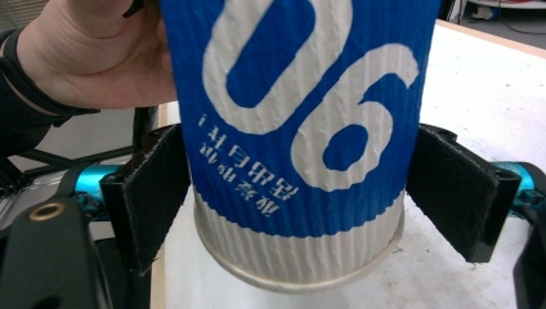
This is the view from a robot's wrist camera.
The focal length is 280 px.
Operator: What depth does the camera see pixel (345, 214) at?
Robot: 7 cm
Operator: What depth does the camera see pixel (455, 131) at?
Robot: 28 cm
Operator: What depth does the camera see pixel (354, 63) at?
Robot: 6 cm
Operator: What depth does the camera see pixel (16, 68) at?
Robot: 18 cm
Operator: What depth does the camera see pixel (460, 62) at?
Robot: 40 cm
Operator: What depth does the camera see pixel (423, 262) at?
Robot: 19 cm
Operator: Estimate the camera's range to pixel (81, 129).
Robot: 194 cm
